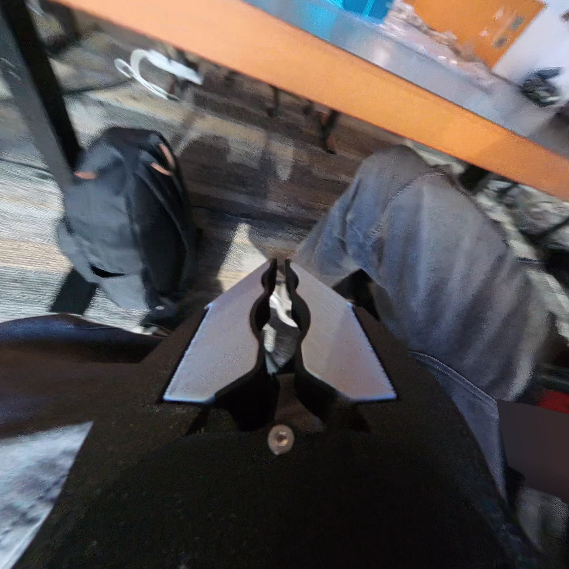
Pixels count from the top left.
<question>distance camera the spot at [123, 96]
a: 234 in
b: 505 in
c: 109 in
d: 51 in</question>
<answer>d: 51 in</answer>
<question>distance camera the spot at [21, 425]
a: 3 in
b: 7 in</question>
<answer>a: 3 in</answer>
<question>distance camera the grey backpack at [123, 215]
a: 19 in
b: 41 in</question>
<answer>a: 19 in</answer>
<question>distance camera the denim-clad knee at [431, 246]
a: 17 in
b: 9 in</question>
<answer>b: 9 in</answer>
